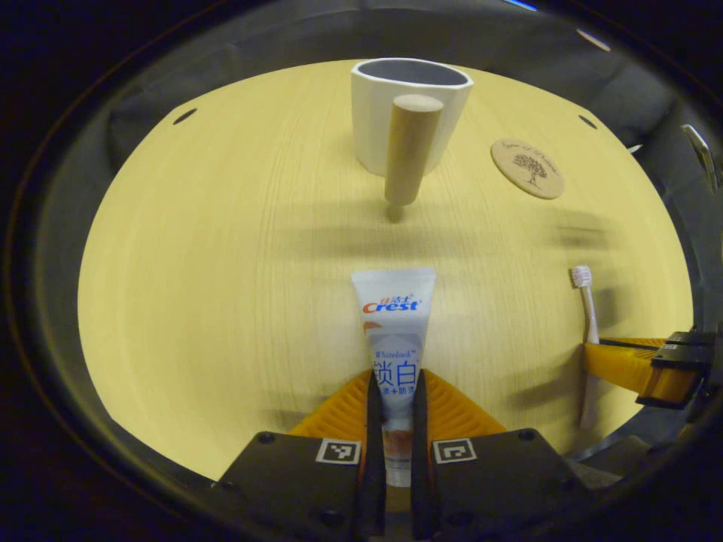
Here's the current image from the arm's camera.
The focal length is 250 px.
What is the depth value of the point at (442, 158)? roughly 6.9 in
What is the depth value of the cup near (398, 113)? roughly 3.0 in
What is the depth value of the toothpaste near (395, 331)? roughly 4.8 in
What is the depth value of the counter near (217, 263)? roughly 6.0 in
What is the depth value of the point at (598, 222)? roughly 6.0 in
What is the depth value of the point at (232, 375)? roughly 5.0 in
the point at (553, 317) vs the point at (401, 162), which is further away the point at (553, 317)
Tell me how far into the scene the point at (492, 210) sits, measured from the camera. roughly 6.2 in
